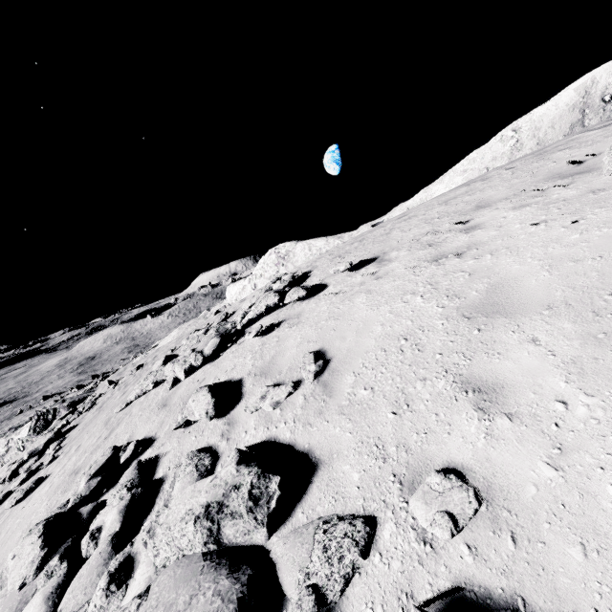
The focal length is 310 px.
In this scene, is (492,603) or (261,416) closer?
(492,603)

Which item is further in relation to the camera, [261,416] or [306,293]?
[306,293]

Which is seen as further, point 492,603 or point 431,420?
point 431,420

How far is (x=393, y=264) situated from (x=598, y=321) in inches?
169

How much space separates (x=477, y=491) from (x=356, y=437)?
1.38 metres

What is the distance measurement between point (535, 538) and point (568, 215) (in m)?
4.50

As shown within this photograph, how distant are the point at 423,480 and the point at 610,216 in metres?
4.17

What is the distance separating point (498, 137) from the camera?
1148cm

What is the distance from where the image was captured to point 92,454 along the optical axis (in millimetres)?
8836

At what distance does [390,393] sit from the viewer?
3.85 meters

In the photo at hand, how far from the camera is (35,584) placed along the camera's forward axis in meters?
4.51

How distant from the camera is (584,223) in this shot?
418cm

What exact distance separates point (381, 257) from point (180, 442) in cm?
631

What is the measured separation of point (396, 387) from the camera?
3867 millimetres

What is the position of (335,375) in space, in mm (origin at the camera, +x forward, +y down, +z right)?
(4758, 1078, 453)

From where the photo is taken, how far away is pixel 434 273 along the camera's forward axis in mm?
5422

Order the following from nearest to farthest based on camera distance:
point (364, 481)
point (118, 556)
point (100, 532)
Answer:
point (364, 481) < point (118, 556) < point (100, 532)

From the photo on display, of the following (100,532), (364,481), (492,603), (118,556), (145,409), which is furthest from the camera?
(145,409)

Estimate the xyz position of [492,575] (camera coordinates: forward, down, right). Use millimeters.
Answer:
(2123, 1868, 1297)

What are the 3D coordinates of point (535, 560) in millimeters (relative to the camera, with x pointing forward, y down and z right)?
(2059, 1714, 1547)

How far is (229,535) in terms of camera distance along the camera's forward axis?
3340 mm

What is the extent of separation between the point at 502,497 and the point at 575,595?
61 centimetres

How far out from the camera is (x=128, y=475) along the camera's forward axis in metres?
5.83
